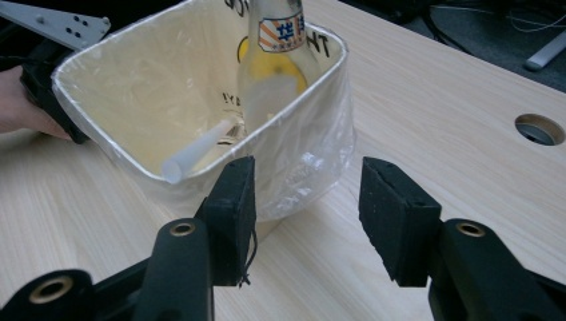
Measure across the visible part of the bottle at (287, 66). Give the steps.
Real size ~ 5.5 cm
Opposite edges: (239, 66), (318, 66)
Size in the image = 318 - 239 = 79 px
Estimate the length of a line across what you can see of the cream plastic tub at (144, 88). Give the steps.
Real size ~ 19.1 cm
Opposite edges: (66, 110), (351, 110)
Size in the image = 351 - 66 = 285 px
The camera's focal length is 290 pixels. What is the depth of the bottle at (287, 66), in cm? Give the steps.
Depth = focal length * real size / size in the image = 290 * 5.5 / 79 = 20.2 cm
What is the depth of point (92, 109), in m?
0.217
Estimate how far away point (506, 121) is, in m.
0.340
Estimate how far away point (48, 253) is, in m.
0.270
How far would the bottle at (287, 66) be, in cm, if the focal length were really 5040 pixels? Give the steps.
Depth = focal length * real size / size in the image = 5040 * 5.5 / 79 = 350.9 cm
